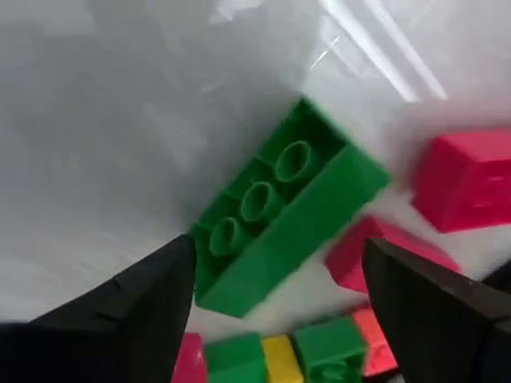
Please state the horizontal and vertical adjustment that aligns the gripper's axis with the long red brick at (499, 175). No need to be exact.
Right: 7 centimetres, up: 2 centimetres.
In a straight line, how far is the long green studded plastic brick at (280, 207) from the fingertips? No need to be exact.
~2 centimetres.
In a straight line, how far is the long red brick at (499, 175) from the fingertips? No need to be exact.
~8 centimetres.
